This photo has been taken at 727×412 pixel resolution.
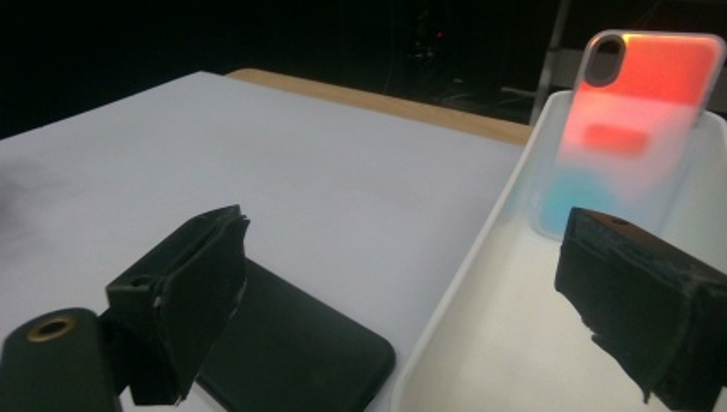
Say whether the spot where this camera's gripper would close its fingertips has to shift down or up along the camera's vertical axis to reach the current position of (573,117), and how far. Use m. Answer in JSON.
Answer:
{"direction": "up", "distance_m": 0.067}

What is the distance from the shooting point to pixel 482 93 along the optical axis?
1816mm

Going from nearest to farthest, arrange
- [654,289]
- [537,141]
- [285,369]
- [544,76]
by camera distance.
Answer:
[654,289] → [285,369] → [537,141] → [544,76]

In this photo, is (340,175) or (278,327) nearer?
(278,327)

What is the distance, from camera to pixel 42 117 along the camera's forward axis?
0.97 meters

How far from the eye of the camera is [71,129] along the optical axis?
1.551 feet

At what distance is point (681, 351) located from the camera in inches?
2.47

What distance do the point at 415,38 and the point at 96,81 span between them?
134.9 centimetres

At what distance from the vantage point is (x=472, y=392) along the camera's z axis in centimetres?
19.1

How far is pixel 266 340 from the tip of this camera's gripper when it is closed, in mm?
138

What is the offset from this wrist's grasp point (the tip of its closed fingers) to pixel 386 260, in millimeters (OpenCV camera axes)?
(9, 34, 160)

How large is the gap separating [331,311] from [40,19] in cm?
115.7

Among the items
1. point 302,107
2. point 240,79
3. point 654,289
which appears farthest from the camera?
point 240,79

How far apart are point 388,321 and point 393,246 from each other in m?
0.07

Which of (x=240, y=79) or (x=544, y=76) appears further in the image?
(x=544, y=76)

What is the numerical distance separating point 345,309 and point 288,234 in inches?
3.48

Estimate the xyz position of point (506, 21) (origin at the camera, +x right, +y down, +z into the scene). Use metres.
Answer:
(0.580, -0.740, 1.494)

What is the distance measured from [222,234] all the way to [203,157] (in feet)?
1.18

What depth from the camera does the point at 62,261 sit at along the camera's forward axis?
283mm

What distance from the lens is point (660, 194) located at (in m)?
0.26

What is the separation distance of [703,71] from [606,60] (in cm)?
5.1

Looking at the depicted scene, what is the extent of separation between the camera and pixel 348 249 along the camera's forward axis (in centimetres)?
28.2

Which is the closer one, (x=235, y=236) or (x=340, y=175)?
(x=235, y=236)

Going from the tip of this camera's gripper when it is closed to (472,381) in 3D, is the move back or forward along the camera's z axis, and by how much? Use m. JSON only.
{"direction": "forward", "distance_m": 0.083}

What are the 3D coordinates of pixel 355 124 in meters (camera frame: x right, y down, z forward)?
(-0.008, -0.098, 0.454)

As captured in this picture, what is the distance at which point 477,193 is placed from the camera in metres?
0.34

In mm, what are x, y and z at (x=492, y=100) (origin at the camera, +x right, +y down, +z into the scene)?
(607, -488, 1735)
